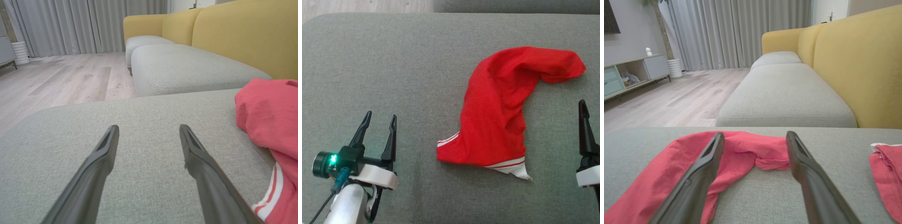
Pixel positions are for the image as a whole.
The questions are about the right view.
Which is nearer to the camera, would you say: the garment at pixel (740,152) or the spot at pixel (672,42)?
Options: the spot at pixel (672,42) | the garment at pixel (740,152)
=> the garment at pixel (740,152)
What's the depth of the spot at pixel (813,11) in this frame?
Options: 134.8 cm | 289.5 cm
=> 289.5 cm
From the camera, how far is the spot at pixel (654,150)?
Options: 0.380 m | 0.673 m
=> 0.380 m
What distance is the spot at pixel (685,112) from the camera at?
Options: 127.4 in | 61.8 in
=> 61.8 in
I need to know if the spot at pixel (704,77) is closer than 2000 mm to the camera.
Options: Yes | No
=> No
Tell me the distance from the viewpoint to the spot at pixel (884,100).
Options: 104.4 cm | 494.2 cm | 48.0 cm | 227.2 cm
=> 48.0 cm
